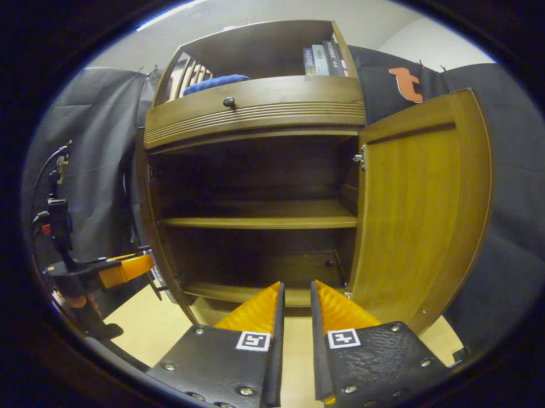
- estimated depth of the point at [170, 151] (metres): 0.37
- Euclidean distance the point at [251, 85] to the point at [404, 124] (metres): 0.30
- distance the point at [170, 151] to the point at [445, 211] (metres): 0.50
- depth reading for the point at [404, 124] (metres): 0.14
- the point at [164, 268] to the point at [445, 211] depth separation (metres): 0.29
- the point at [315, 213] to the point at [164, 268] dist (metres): 0.42
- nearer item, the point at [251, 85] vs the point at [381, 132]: point at [381, 132]
